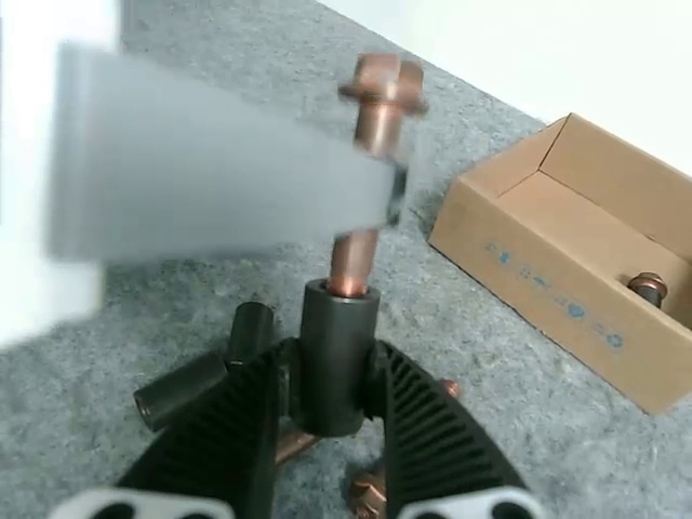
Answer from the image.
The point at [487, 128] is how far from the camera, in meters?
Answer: 0.418 meters
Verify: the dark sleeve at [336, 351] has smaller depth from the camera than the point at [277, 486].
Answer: Yep
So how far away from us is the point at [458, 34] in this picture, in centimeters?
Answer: 45.9 centimeters
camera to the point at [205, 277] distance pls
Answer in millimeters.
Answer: 247 millimeters
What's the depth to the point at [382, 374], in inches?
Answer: 4.5 inches
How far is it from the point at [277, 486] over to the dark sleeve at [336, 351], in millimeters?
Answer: 97 millimeters
